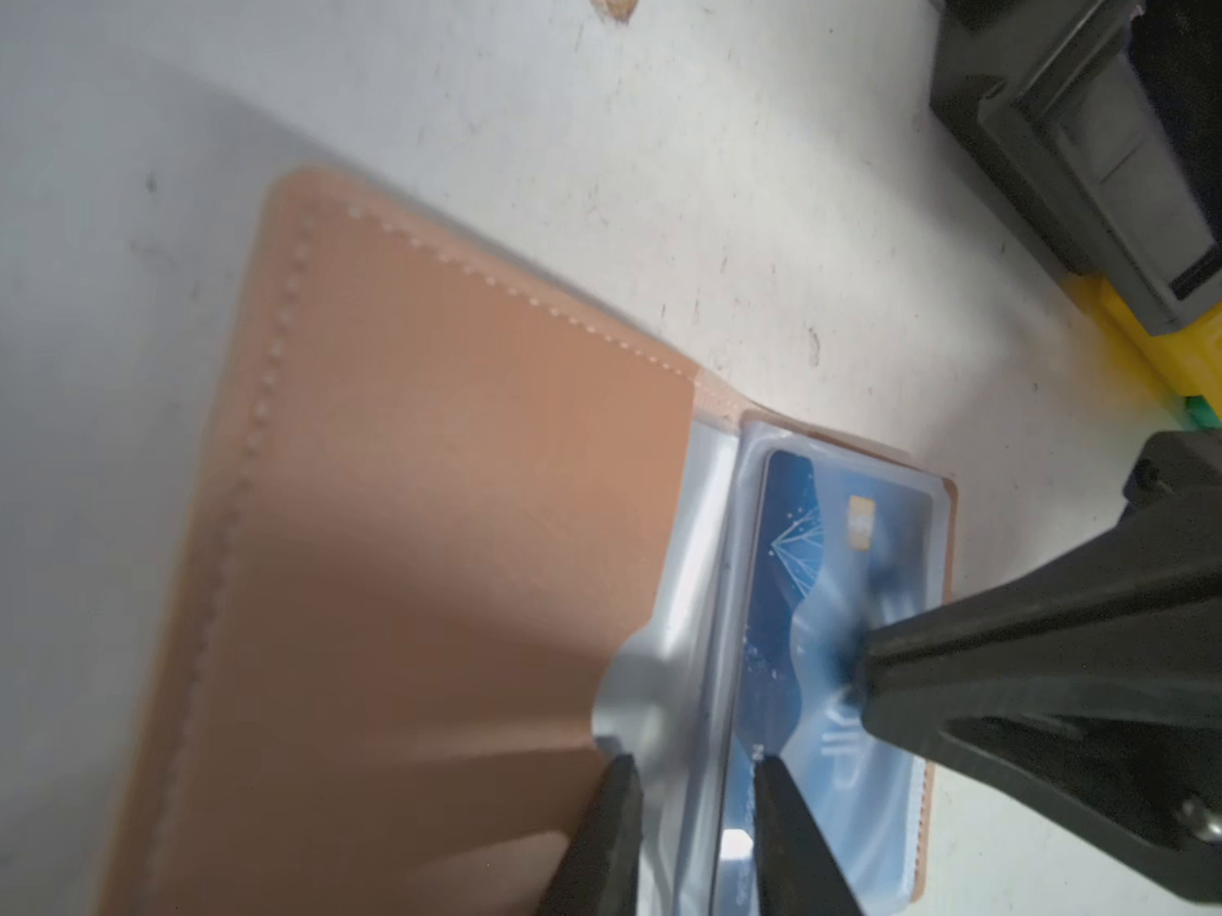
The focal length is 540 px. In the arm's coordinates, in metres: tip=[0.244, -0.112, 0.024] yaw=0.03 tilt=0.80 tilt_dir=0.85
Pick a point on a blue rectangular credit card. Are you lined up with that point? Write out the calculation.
Blue rectangular credit card: at (798, 584)
Where the gripper would land, going straight down: (636, 747)
Offset right in the picture: about 0.039 m
Offset up in the picture: about 0.026 m
Picture right, in the arm's axes = (cos(yaw), sin(yaw)) = (cos(0.03), sin(0.03)) = (1.000, 0.030)
Picture up, in the arm's axes = (-sin(yaw), cos(yaw)) = (-0.030, 1.000)
Move = offset right * picture right + offset up * picture up = 0.039 * (1.000, 0.030) + 0.026 * (-0.030, 1.000) = (0.038, 0.027) m
Goal = tip + move = (0.244, -0.112) + (0.038, 0.027) = (0.282, -0.085) m
Distance to move = sqrt(0.038^2 + 0.027^2) = 0.047 m
Lined up (within 0.02 m)? 0.047 >= 0.02, so no
